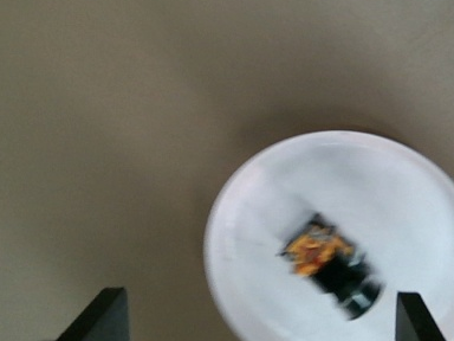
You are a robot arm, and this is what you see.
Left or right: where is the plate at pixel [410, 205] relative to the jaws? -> right
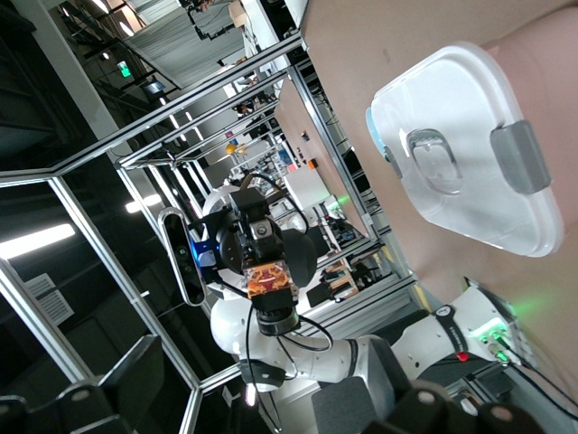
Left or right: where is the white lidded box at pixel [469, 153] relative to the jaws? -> right
